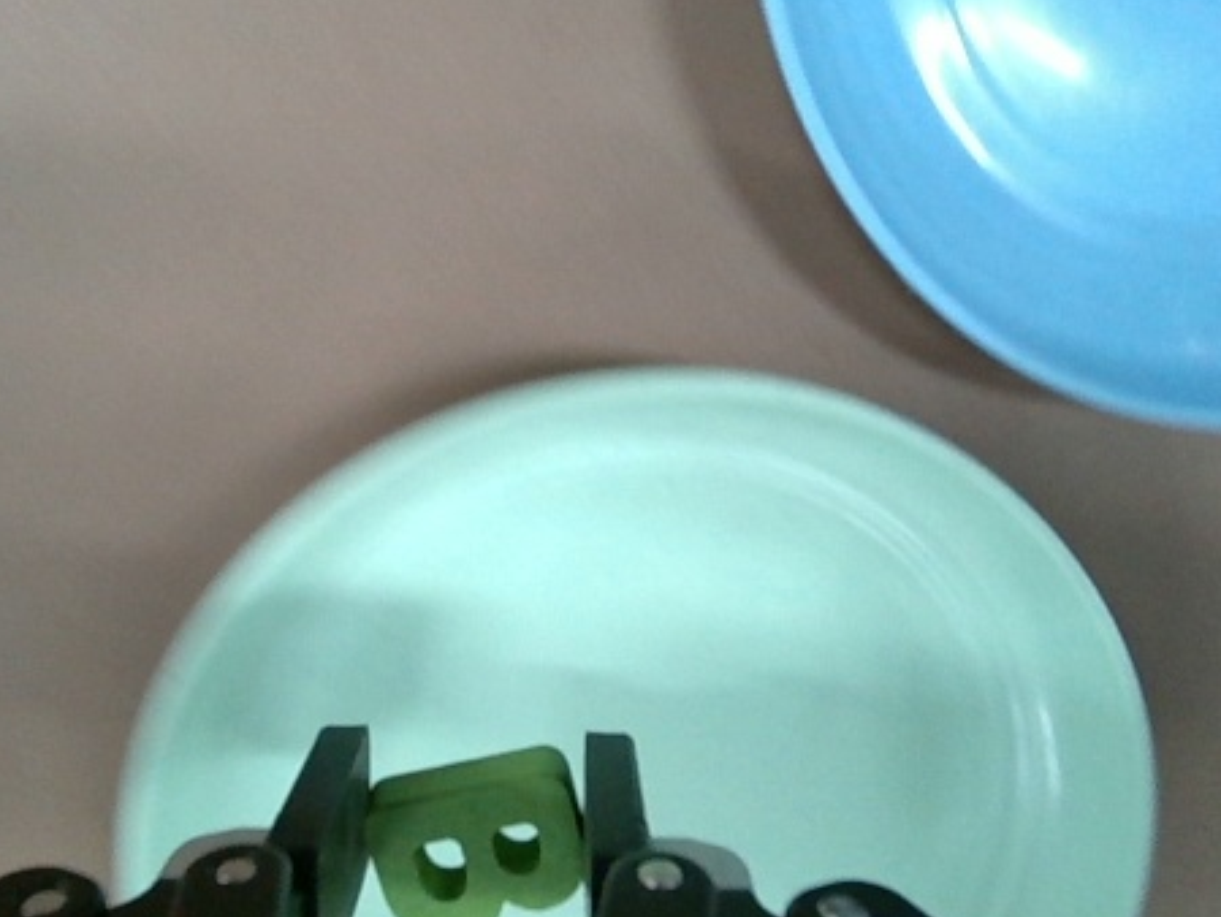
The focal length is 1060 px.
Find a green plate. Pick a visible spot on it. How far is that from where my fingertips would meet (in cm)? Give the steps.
Where the fingertips would meet: pixel (474, 821), depth ≈ 16.4 cm
Green plate: pixel (866, 676), depth ≈ 22.0 cm
Forward = object depth − fingertip depth = 22.0 − 16.4 = 5.6 cm
Right of the fingertips ≈ 7.9 cm
Down from the fingertips ≈ -0.9 cm
Straight-line distance = √(forward² + right² + down²) = √(5.6² + 7.9² + (-0.9)²) = 9.7 cm
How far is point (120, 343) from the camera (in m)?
0.199
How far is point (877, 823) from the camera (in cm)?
22.8
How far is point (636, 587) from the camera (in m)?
0.211
